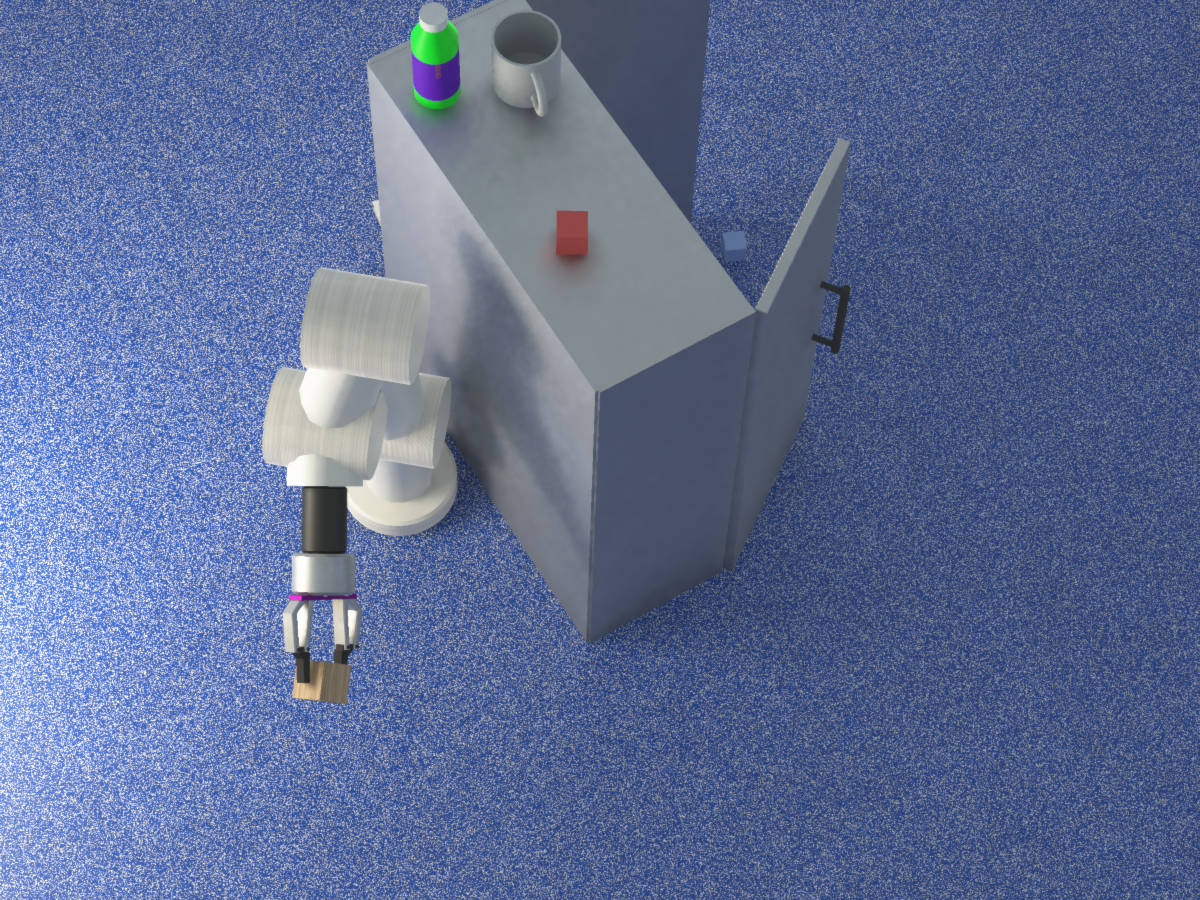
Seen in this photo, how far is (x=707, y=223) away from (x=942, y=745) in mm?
789

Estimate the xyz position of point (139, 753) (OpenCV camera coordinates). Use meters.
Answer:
(-0.547, 0.361, 3.348)

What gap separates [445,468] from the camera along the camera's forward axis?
350.2cm

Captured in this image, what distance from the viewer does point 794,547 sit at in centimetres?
349.8

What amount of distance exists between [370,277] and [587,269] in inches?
9.64

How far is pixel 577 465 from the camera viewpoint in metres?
3.09

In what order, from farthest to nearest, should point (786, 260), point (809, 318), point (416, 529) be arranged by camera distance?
point (416, 529) → point (809, 318) → point (786, 260)

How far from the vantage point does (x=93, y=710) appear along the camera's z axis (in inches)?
132.83

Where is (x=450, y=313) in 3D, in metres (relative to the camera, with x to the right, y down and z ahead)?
(-0.174, -0.159, 3.271)

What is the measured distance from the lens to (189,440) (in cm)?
355.3

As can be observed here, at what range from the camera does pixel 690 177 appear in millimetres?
3621

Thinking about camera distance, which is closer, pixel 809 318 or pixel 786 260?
pixel 786 260

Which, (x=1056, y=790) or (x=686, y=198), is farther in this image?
(x=686, y=198)

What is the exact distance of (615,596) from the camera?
3354mm

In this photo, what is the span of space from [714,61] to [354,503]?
843mm

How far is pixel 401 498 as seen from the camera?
3.47 meters

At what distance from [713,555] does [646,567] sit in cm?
12.0
